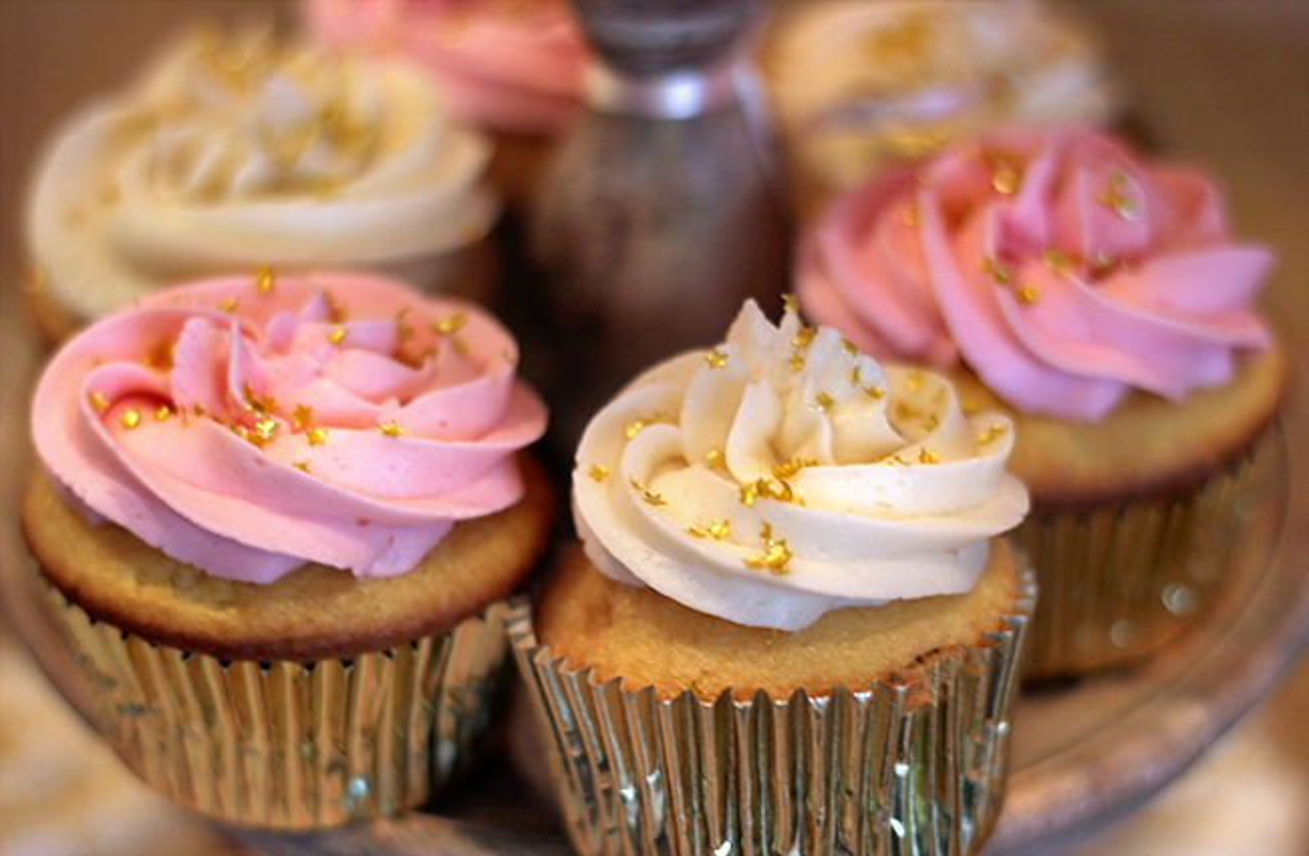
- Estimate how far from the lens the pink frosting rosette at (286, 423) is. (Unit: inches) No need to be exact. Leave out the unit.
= 9
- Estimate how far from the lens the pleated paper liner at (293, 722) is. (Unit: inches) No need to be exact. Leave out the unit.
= 9
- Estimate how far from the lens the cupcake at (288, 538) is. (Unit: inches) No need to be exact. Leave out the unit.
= 9
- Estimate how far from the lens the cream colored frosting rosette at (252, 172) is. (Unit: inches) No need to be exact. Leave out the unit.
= 11
